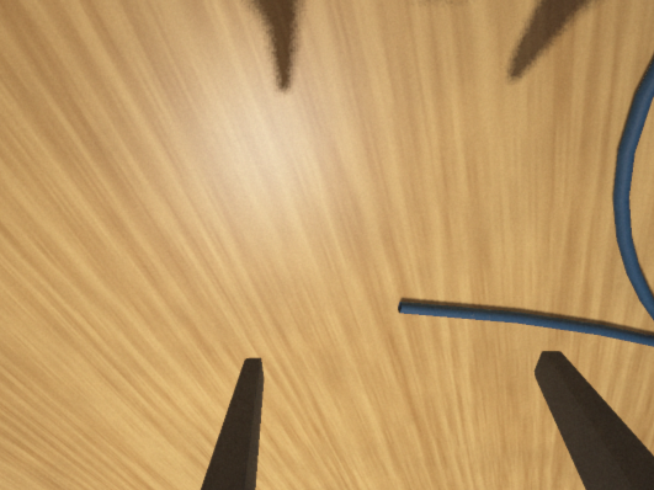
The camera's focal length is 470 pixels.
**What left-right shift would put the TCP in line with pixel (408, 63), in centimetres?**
1.3 cm to the right

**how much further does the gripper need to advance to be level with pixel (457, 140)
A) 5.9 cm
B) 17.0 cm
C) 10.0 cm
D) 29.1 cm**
C

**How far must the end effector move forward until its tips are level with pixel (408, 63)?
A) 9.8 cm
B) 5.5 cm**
A

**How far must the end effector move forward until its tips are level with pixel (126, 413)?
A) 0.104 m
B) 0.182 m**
A

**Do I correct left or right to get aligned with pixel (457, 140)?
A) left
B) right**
B

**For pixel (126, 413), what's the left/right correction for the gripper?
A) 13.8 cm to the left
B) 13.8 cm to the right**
A

